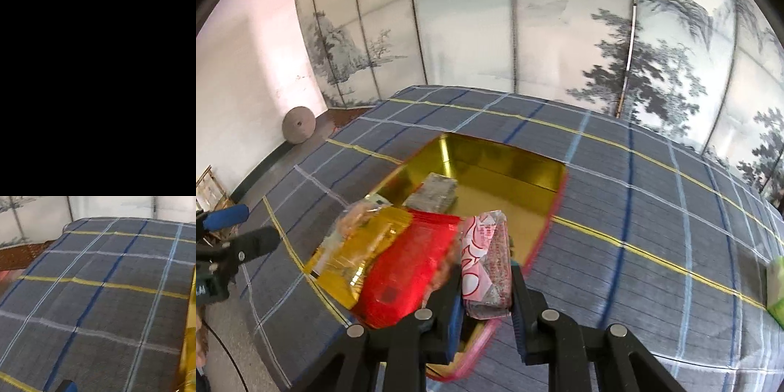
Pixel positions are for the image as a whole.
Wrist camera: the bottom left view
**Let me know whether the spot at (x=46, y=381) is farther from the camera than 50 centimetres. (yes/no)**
No.

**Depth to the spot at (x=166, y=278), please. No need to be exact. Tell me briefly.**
Roughly 34 centimetres from the viewpoint.

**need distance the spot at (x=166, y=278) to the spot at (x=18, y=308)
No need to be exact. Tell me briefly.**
roughly 29 centimetres

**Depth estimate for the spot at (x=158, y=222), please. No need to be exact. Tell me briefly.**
Depth: 55 centimetres.

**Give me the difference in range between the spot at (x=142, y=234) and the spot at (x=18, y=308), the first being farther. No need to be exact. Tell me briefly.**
13 centimetres.

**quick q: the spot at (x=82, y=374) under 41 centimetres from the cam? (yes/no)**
Yes.

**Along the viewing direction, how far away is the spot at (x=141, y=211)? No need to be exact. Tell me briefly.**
About 102 centimetres from the camera.

